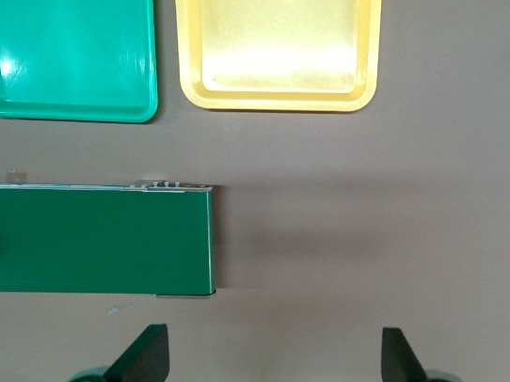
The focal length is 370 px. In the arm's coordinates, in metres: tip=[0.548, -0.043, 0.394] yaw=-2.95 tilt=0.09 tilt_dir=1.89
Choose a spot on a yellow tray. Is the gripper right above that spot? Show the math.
Yellow tray: pixel (281, 42)
Where the gripper would land: (289, 190)
Offset right in the picture ≈ -0.006 m
Offset up in the picture ≈ 0.209 m
Picture right, in the arm's axes = (cos(yaw), sin(yaw)) = (cos(-2.95), sin(-2.95)) = (-0.982, -0.190)
Picture up, in the arm's axes = (-sin(yaw), cos(yaw)) = (0.190, -0.982)
Move = offset right × picture right + offset up × picture up = -0.006 × (-0.982, -0.190) + 0.209 × (0.190, -0.982) = (0.046, -0.204) m
Target = tip + move = (0.548, -0.043) + (0.046, -0.204) = (0.594, -0.247) m
Distance to move = √(0.046² + (-0.204)²) = 0.209 m
Lined up (within 0.02 m)? 0.209 ≥ 0.02, so no
